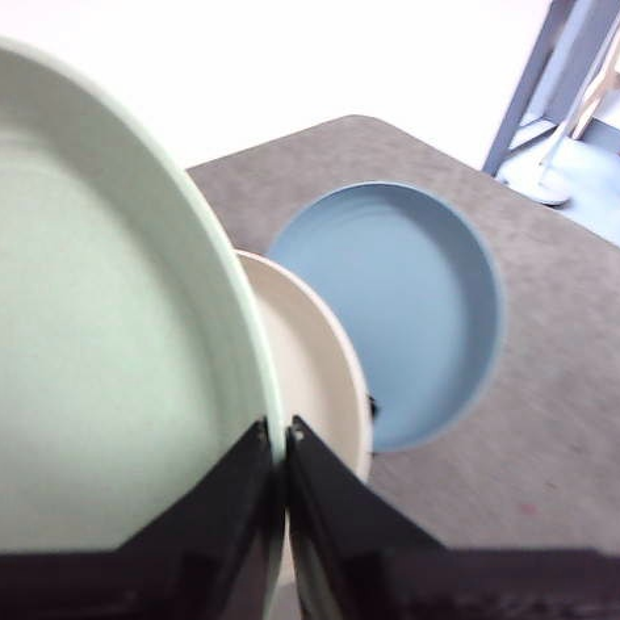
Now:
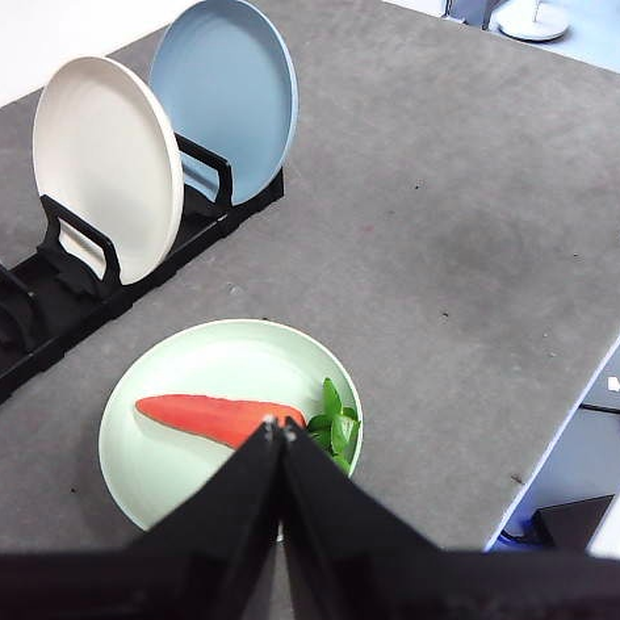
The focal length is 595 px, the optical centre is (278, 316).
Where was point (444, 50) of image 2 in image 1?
[563, 252]
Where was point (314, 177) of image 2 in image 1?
hidden
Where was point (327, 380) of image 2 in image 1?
out of view
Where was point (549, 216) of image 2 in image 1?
out of view
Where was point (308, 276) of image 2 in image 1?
hidden
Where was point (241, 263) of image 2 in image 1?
hidden
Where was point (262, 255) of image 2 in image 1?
hidden
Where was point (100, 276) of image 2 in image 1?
hidden
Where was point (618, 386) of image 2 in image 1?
out of view
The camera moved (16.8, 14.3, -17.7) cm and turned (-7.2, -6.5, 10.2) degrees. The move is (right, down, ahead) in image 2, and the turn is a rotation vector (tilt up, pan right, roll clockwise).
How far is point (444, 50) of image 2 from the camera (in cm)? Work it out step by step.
Match in image 1: (563, 252)
Lens distortion: small
With the camera's turn undone = (563, 252) rotated by (7.2, 6.5, -10.2) degrees = (636, 107)
Disparity in x = 636 - 444 = 192 px
Pixels from centre = 636 - 278 = 358 px
Depth = (focal length * move right - pixels from centre * move ahead) / disparity = (595 * 16.8 - 358 * (-17.7)) / 192 = (9996 - (-6336.6)) / 192 = 16332.6 / 192 = 85.1 cm
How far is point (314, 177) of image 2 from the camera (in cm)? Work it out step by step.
Match in image 1: hidden, so can't triangulate
Depth by eye: about 68.3 cm
